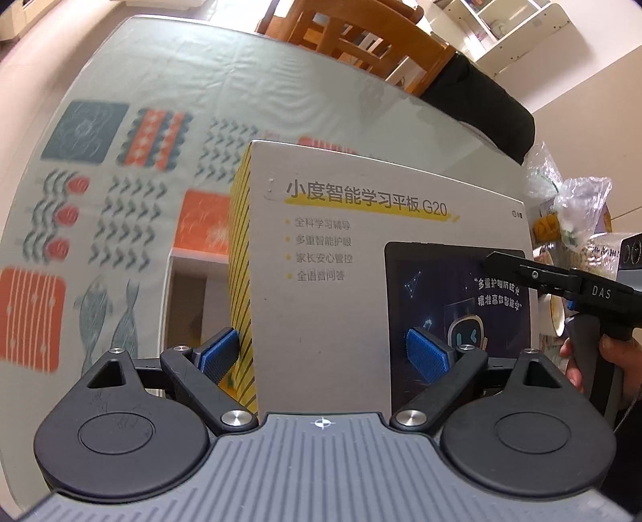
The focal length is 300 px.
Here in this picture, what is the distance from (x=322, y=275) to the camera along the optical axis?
0.13 meters

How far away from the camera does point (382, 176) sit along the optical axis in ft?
0.51

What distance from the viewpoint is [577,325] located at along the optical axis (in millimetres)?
179

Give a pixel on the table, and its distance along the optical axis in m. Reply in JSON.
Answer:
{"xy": [120, 100], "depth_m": 0.284}

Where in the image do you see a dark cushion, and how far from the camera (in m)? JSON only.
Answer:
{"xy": [482, 105], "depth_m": 0.669}

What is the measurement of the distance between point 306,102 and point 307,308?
15.57 inches

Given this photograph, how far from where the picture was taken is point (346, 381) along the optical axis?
4.96 inches

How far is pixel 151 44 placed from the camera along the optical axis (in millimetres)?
322

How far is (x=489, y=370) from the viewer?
0.08m

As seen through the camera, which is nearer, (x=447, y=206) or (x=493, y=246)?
(x=447, y=206)

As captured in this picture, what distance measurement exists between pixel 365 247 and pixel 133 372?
0.366 ft

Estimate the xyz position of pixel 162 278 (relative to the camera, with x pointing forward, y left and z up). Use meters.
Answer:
(0.270, 0.164, -0.020)

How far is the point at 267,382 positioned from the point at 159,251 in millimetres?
225

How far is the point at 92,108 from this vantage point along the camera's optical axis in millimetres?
262

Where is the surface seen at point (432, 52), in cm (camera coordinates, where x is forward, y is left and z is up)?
(57.1, -26.3, 50.4)

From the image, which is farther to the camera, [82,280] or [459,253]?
[82,280]

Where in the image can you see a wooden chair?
[361,44]

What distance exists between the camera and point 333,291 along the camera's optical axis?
13.2 cm

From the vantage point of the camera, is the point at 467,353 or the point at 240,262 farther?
the point at 240,262

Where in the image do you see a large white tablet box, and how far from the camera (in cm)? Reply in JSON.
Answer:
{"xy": [341, 249], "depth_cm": 13.7}

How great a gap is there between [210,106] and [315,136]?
0.16m
